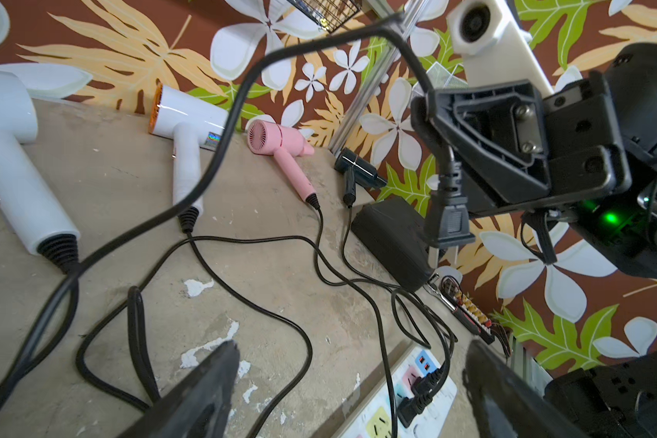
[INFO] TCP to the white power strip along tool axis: 7 centimeters.
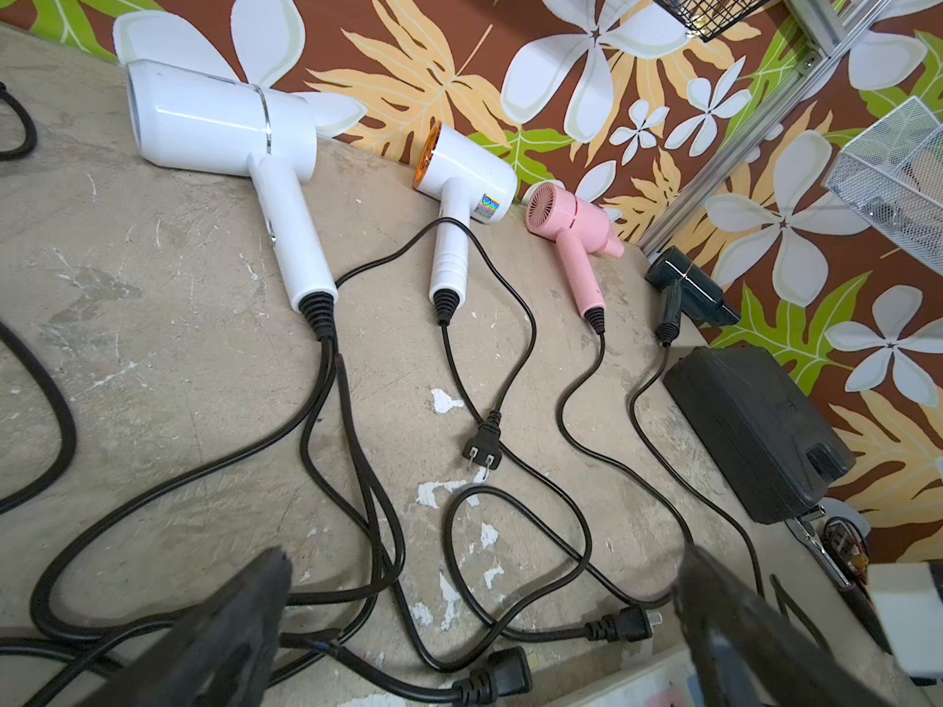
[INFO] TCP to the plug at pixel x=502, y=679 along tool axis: 5 centimeters.
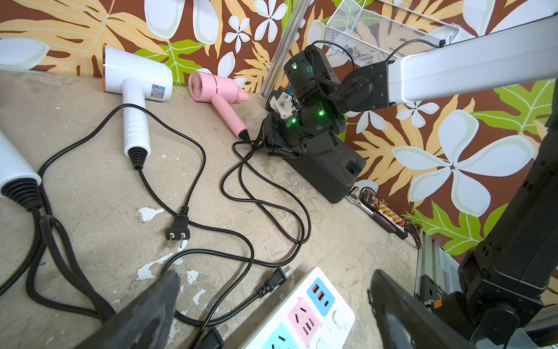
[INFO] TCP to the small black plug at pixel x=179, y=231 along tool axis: 12 centimeters.
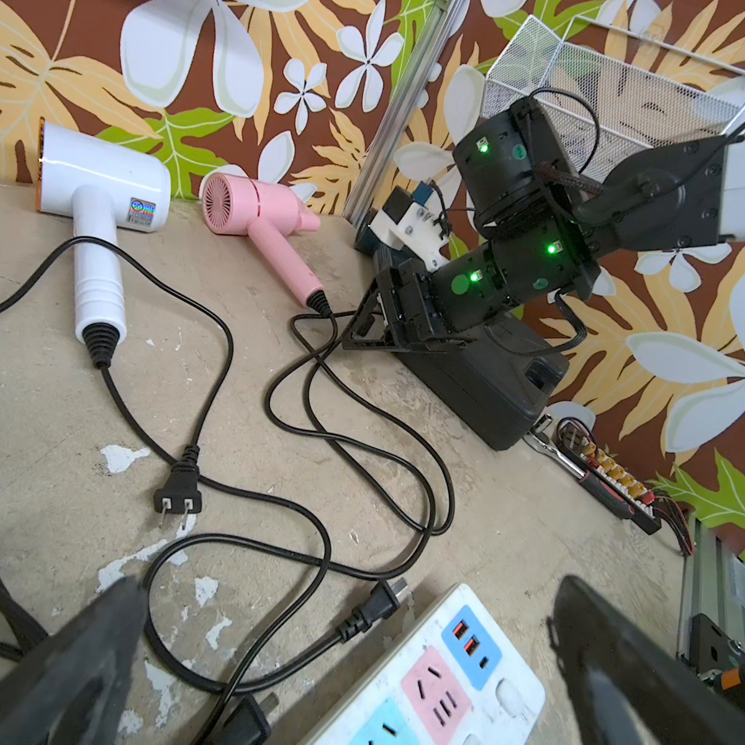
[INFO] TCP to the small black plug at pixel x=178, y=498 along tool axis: 13 centimeters.
